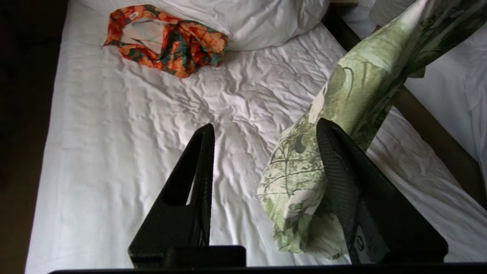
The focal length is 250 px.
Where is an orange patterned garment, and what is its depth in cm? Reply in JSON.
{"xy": [166, 42], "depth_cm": 83.7}
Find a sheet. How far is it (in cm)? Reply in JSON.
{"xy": [129, 111], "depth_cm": 75.2}
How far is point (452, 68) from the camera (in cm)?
113.9
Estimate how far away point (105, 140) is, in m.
0.68
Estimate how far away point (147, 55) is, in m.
0.88
